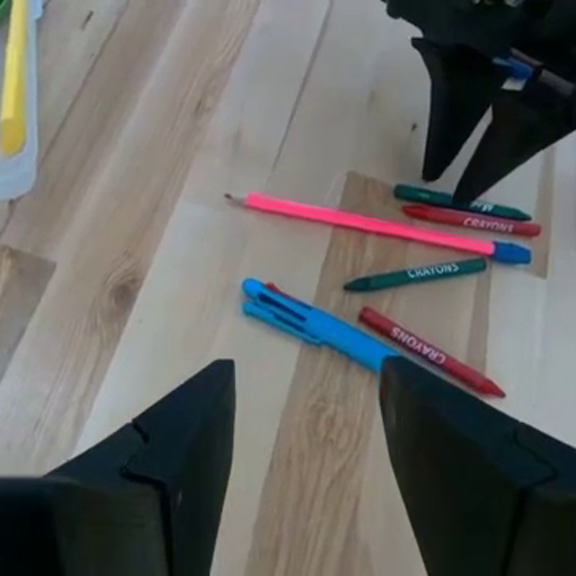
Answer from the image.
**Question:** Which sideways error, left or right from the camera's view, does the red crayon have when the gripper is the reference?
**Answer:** Right.

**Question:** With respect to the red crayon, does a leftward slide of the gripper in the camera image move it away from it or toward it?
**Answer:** Away from it.

